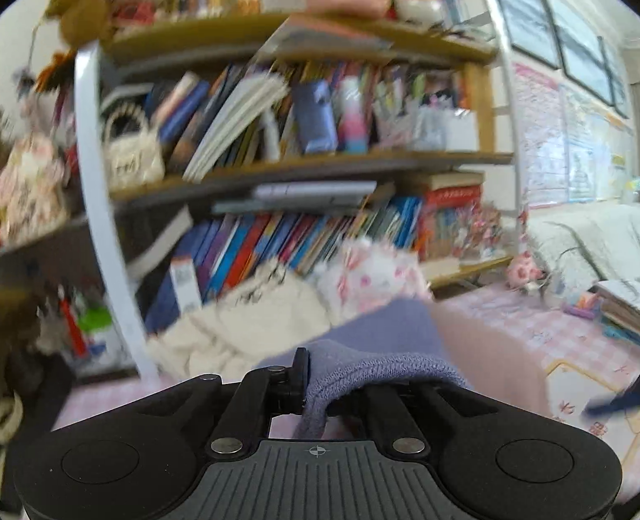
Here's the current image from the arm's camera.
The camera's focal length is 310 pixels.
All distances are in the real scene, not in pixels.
dist the point at [476, 407] to the point at [467, 187] - 79.8 cm
distance from the point at [323, 67] to the bookshelf seen at [300, 167] - 23.8 cm
the point at [123, 69] distance from viewpoint - 44.1 cm
